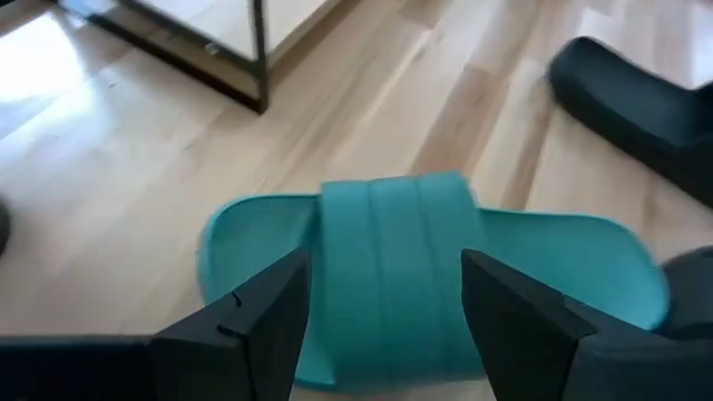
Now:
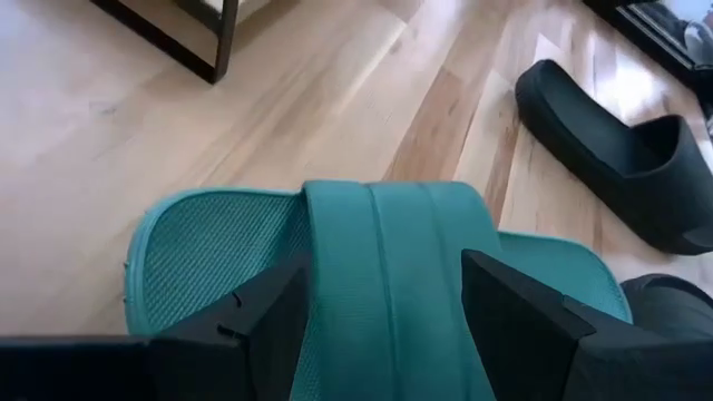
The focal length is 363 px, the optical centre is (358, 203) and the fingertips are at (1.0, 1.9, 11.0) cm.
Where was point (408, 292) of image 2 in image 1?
[401, 276]
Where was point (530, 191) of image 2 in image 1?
[565, 170]
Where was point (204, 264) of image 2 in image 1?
[253, 251]
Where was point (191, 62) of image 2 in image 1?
[244, 100]
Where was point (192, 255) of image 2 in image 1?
[244, 245]
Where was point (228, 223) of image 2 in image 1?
[269, 222]
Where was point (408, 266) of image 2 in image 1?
[401, 252]
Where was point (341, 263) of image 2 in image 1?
[345, 257]
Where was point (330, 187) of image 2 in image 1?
[342, 185]
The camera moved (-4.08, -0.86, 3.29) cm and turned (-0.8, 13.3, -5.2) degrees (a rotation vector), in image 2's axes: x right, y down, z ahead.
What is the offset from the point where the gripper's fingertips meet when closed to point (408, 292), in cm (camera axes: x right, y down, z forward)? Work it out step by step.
Same point in image 1: (401, 276)
Lens distortion: small
Without the rotation = (401, 276) rotated by (0.8, -13.3, 5.2) degrees = (310, 271)
Disparity in x = 310 − 408 = -98 px
Pixels from centre = 310 − 358 = -48 px
Depth = (focal length × move right − pixels from centre × move ahead) ÷ disparity = (363 × (-4.08) − (-48) × 3.29) ÷ (-98) = (-1481.04 − (-157.92)) ÷ (-98) = -1323.12 ÷ (-98) = 13.5 cm
Right of the camera = (x − centre x) × depth ÷ focal length = (408 − 358) × 13.5 ÷ 363 = 1.9 cm
Down from the camera = (y − centre y) × depth ÷ focal length = (292 − 203) × 13.5 ÷ 363 = 3.3 cm
From the fingertips = (right, down, depth) − fingertips = (1.9, 3.3, 13.5) − (1.0, 1.9, 11.0) = (0.9, 1.4, 2.5) cm
Between the fingers? no
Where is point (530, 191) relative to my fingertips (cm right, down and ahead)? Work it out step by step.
Same point in image 1: (565, 170)
Lens distortion: small
Without the rotation = (565, 170) rotated by (0.8, -13.3, 5.2) degrees = (467, 182)
Disparity in x = 467 − 530 = -63 px
Pixels from centre = 467 − 358 = 109 px
Depth = (focal length × move right − pixels from centre × move ahead) ÷ disparity = (363 × (-4.08) − 109 × 3.29) ÷ (-63) = (-1481.04 − 358.61) ÷ (-63) = -1839.65 ÷ (-63) = 29.2 cm
Right of the camera ≈ 14.0 cm
Down from the camera ≈ -1.0 cm
From the fingertips = (right, down, depth) − fingertips = (14.0, -1.0, 29.2) − (1.0, 1.9, 11.0) = (13.0, -2.9, 18.2) cm
Between the fingers? no
